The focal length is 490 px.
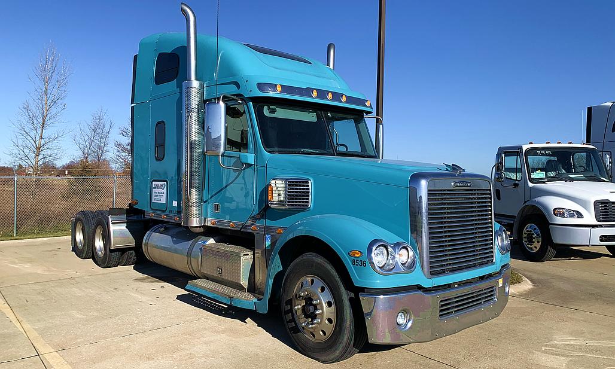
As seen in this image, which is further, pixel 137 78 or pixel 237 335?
pixel 137 78

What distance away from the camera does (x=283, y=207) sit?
527 centimetres

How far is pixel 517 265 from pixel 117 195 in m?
13.7

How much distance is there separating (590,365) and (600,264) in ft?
20.0

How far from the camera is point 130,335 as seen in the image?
5207 millimetres

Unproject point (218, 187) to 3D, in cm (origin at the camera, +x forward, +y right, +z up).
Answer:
(618, -113, -4)

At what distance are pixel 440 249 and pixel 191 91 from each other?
12.3 feet

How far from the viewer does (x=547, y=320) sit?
5.94 metres

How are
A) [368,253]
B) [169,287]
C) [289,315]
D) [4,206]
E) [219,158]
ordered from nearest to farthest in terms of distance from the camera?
1. [368,253]
2. [289,315]
3. [219,158]
4. [169,287]
5. [4,206]

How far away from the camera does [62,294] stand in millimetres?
7004

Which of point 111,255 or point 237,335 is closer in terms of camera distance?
point 237,335

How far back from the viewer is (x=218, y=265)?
19.3 ft

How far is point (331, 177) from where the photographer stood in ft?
16.3

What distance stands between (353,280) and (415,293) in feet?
1.74

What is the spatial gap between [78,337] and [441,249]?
3832mm

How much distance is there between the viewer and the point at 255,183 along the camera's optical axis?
5621 mm

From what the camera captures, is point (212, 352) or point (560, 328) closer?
point (212, 352)

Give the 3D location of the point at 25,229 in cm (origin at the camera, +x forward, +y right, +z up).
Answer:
(1373, -790, -127)

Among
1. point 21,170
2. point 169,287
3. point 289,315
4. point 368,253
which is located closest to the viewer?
point 368,253

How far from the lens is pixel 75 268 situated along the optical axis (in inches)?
351

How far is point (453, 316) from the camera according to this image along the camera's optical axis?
170 inches

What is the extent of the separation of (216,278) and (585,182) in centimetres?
801

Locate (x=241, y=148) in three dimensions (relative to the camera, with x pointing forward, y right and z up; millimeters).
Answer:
(5742, -775, 421)
